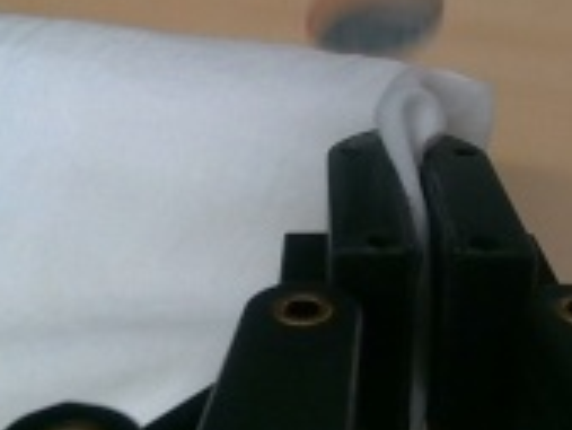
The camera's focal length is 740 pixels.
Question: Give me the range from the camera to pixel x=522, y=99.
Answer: Maybe 19.6 cm.

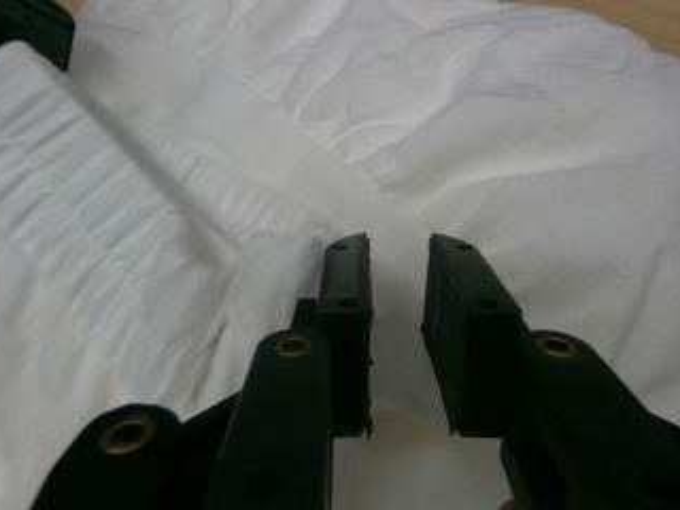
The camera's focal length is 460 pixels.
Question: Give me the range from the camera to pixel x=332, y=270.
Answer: Maybe 9.3 cm.

